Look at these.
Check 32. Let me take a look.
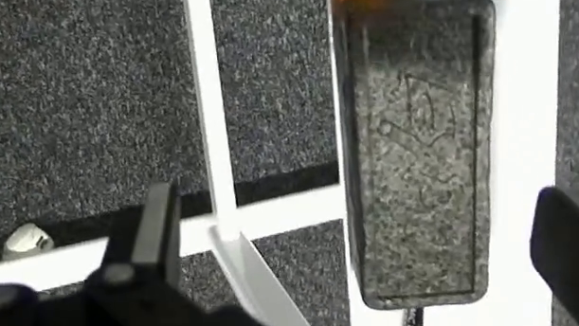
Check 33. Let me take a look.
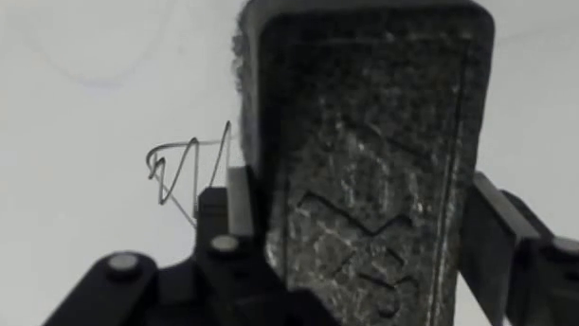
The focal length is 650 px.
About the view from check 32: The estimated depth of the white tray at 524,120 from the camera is 28.4cm.
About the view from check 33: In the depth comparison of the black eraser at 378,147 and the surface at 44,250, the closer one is the black eraser at 378,147.
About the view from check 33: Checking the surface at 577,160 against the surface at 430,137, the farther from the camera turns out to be the surface at 577,160.
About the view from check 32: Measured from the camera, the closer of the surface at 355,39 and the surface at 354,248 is the surface at 355,39.
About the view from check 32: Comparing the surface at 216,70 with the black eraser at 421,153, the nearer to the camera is the black eraser at 421,153.
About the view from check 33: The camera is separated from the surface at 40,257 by 25.6cm.
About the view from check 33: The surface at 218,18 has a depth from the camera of 23.8cm.
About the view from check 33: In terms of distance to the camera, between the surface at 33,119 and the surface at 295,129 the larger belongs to the surface at 33,119.
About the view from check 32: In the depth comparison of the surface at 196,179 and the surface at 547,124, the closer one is the surface at 547,124.
